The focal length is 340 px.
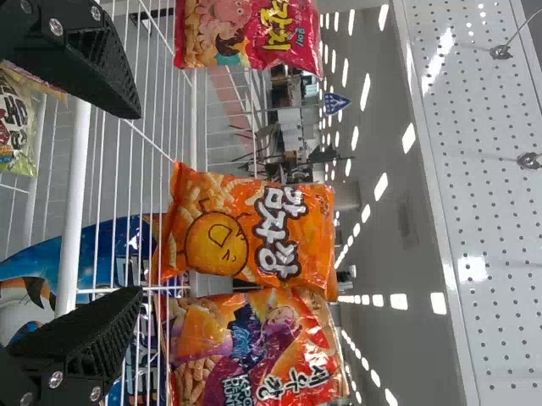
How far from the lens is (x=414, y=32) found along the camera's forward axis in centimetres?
52.7

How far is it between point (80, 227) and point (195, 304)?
0.611ft

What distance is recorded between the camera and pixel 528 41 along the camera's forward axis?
50.6 centimetres

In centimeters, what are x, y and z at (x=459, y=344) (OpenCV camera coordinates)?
(23.5, 18.3, 42.0)

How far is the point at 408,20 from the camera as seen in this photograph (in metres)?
0.53

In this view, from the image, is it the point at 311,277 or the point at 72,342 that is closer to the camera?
the point at 72,342

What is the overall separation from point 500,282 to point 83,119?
506mm

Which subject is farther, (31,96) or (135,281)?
(31,96)

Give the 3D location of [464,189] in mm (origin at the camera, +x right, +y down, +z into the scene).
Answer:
(264, -17, 462)

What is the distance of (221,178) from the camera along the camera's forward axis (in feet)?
1.42

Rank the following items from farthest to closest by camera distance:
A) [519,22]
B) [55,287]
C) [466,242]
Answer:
[519,22] → [466,242] → [55,287]

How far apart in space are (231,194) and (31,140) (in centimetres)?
33.5

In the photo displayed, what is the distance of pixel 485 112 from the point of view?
1.585 ft

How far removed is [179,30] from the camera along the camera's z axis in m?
0.49

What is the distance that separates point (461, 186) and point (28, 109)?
64.2 centimetres

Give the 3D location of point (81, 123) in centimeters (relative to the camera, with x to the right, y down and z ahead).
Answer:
(-15.2, -6.2, 26.1)

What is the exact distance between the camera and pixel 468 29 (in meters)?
0.52

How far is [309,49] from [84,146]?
38.5 cm

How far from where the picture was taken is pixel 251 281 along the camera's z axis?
0.40m

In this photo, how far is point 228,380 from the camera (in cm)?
37.5

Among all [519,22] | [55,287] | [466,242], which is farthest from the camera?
[519,22]

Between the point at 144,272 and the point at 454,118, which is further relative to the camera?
the point at 454,118

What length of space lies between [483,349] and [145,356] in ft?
1.39
